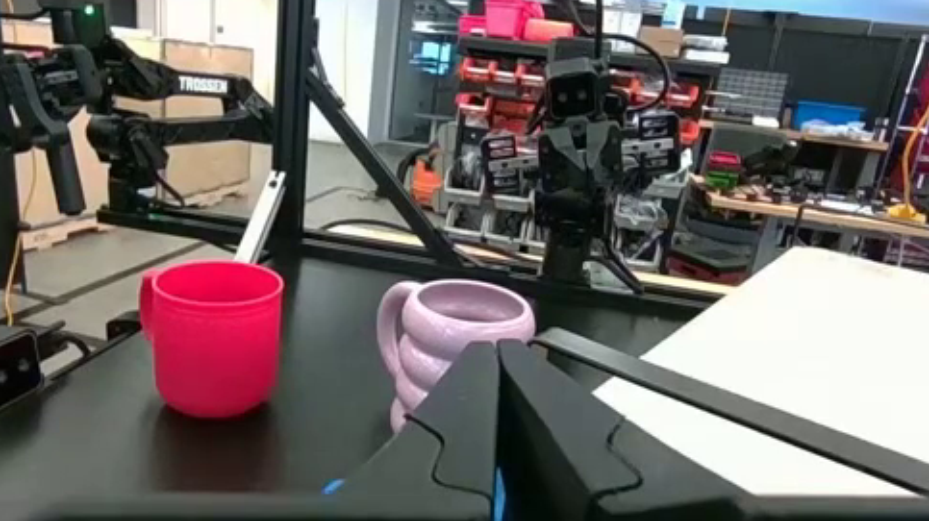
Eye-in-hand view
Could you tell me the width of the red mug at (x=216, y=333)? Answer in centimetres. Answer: 8.4 centimetres.
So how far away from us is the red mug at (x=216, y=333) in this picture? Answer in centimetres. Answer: 40.1 centimetres.
